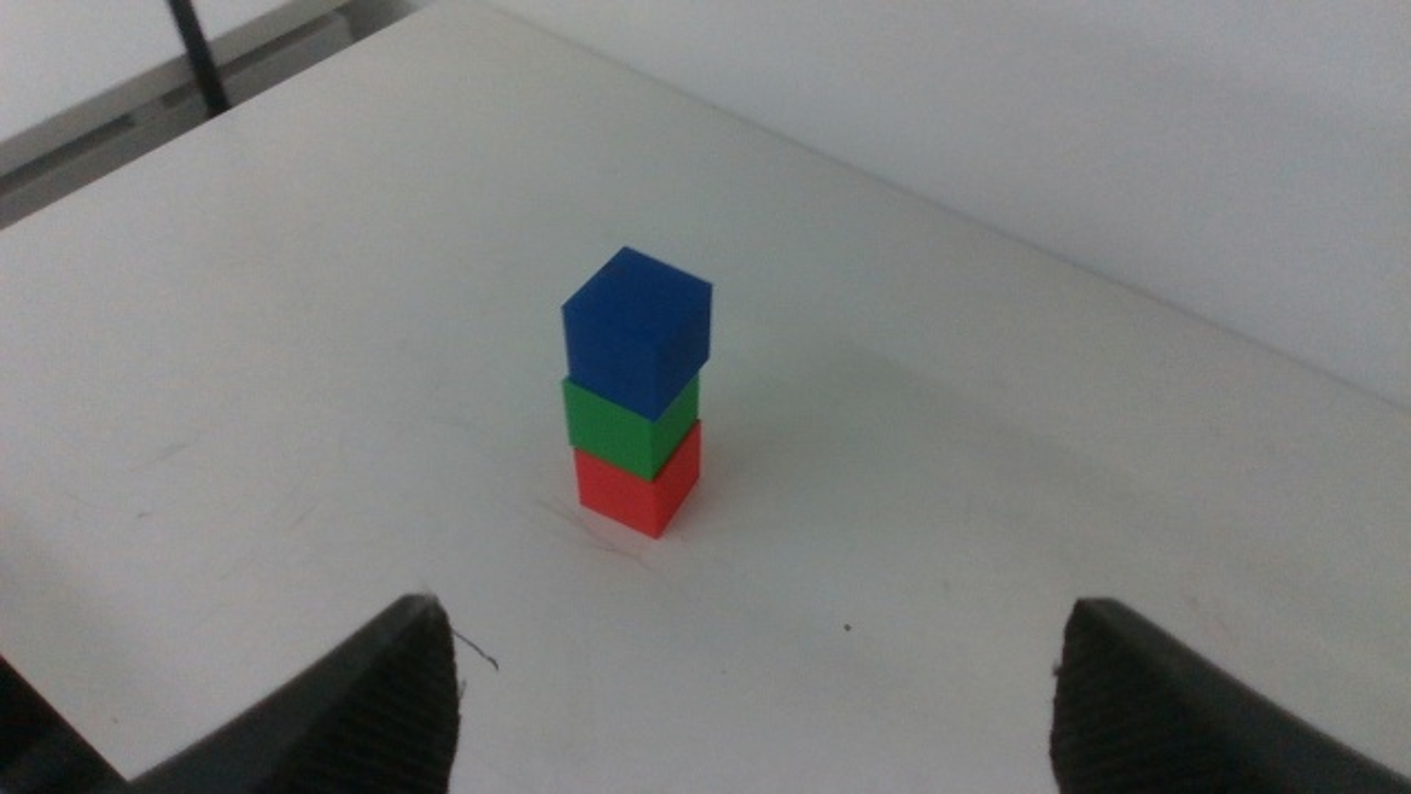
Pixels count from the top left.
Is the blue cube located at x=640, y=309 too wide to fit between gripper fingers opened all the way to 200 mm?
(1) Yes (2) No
2
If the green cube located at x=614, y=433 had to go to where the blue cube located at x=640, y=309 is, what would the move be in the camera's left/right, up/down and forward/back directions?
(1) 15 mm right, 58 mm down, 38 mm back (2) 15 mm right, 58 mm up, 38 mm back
2
